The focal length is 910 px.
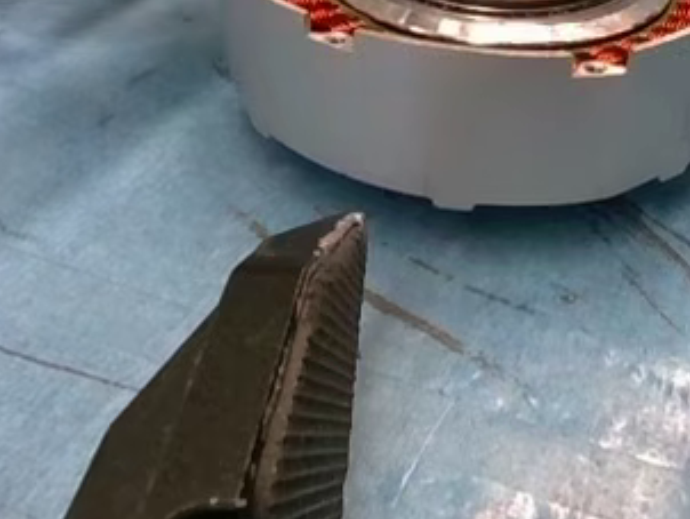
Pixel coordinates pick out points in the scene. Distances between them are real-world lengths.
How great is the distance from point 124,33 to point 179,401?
13.3 centimetres

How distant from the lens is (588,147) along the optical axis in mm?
118

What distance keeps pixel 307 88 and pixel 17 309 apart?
49 mm

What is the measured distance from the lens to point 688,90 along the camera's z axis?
0.390 feet

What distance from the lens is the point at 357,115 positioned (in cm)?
12.3

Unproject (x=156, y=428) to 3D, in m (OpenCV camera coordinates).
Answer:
(-0.014, 0.013, 0.073)

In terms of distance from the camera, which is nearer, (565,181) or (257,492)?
(257,492)

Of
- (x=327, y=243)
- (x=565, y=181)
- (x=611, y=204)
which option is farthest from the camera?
(x=611, y=204)

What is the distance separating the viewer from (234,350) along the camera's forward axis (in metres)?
0.080

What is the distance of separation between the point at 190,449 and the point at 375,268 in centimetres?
6.5

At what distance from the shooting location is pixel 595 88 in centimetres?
11.2

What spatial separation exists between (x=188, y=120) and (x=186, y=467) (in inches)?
4.14

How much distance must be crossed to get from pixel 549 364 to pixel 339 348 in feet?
0.106

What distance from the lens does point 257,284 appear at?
0.091 m

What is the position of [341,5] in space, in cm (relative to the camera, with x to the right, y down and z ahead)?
(-0.1, -4.0, 13.9)

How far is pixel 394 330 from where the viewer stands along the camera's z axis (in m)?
0.123

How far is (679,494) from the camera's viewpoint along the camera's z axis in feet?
0.332

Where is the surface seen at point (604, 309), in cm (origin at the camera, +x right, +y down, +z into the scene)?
(3.6, 0.7, 12.4)

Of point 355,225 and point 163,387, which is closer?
point 163,387

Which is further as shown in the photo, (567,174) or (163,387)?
(567,174)

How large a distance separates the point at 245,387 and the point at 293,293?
15 millimetres

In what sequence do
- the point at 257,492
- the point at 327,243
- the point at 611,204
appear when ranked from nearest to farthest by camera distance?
the point at 257,492 → the point at 327,243 → the point at 611,204

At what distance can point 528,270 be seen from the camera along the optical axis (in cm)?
13.0
